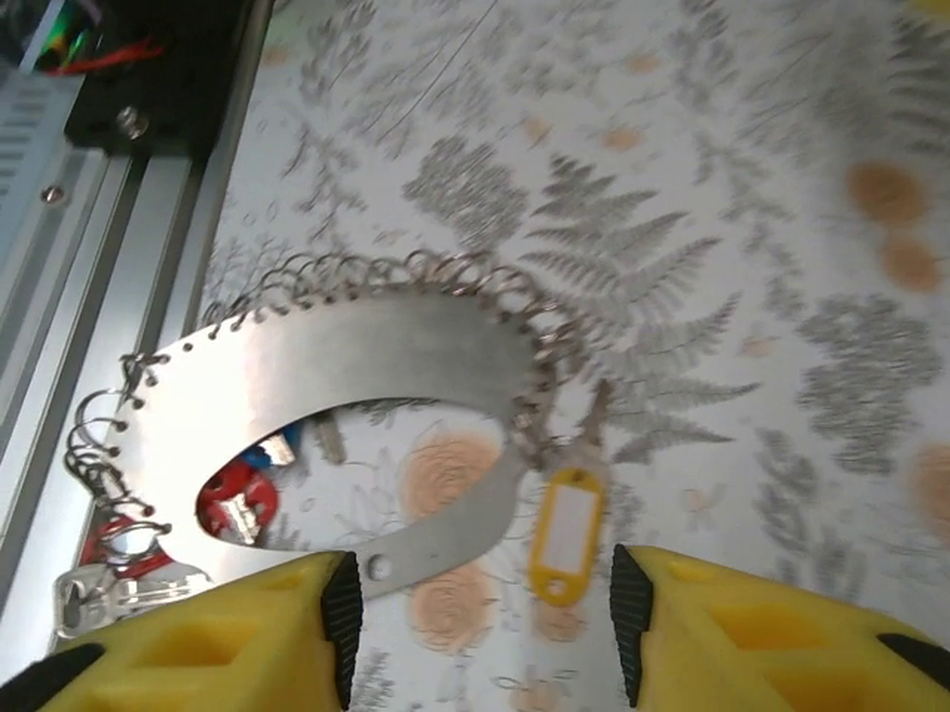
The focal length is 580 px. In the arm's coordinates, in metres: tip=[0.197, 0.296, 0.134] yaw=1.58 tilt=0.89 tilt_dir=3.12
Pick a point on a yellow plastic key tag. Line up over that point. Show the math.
Yellow plastic key tag: pixel (572, 508)
Where the gripper would land: (471, 606)
Offset right in the picture ≈ 0.037 m
Offset up in the picture ≈ 0.033 m
Picture right, in the arm's axes = (cos(yaw), sin(yaw)) = (cos(1.58), sin(1.58)) = (-0.009, 1.000)
Picture up, in the arm's axes = (-sin(yaw), cos(yaw)) = (-1.000, -0.009)
Move = offset right · picture right + offset up · picture up = 0.037 · (-0.009, 1.000) + 0.033 · (-1.000, -0.009) = (-0.033, 0.037) m
Goal = tip + move = (0.197, 0.296) + (-0.033, 0.037) = (0.164, 0.333) m
Length of the move = √((-0.033)² + 0.037²) = 0.050 m
Lined up before the move (within 0.02 m)? 0.050 ≥ 0.02, so no
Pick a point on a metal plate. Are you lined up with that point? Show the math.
Metal plate: pixel (226, 389)
Where the gripper would land: (471, 606)
Offset right in the picture ≈ -0.096 m
Offset up in the picture ≈ 0.079 m
Picture right, in the arm's axes = (cos(yaw), sin(yaw)) = (cos(1.58), sin(1.58)) = (-0.009, 1.000)
Picture up, in the arm's axes = (-sin(yaw), cos(yaw)) = (-1.000, -0.009)
Move = offset right · picture right + offset up · picture up = -0.096 · (-0.009, 1.000) + 0.079 · (-1.000, -0.009) = (-0.078, -0.097) m
Goal = tip + move = (0.197, 0.296) + (-0.078, -0.097) = (0.119, 0.199) m
Length of the move = √((-0.078)² + (-0.097)²) = 0.124 m
Lined up (within 0.02 m)? 0.124 ≥ 0.02, so no
